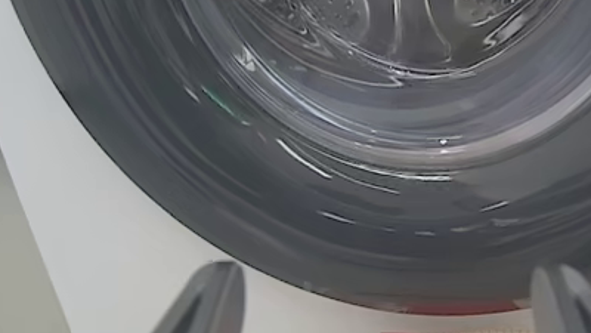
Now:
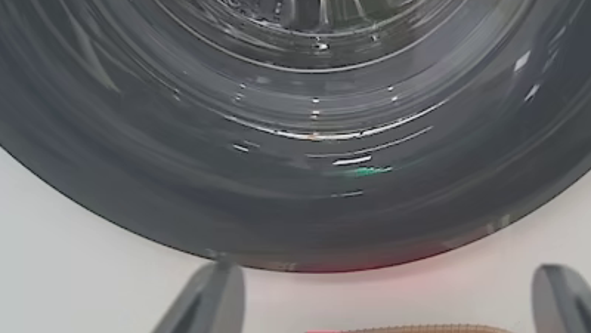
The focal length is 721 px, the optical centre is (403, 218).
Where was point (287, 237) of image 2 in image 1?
[367, 241]
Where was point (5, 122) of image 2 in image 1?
[116, 130]
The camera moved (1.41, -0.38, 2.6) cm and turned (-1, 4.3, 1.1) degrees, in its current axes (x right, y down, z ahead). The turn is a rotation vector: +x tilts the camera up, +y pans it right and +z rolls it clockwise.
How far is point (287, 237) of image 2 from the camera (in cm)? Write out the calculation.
Same point in image 1: (367, 241)
Lens distortion: small
Without the rotation = (367, 241) rotated by (1, -4.3, -1.1) degrees = (313, 230)
Parallax in x = 313 - 287 = 26 px
Pixels from centre = 313 - 403 = -90 px
Depth = (focal length * move right - pixels from centre * move ahead) / parallax = (721 * 1.41 - (-90) * 2.6) / 26 = (1016.61 - (-234)) / 26 = 1250.61 / 26 = 48.1 cm
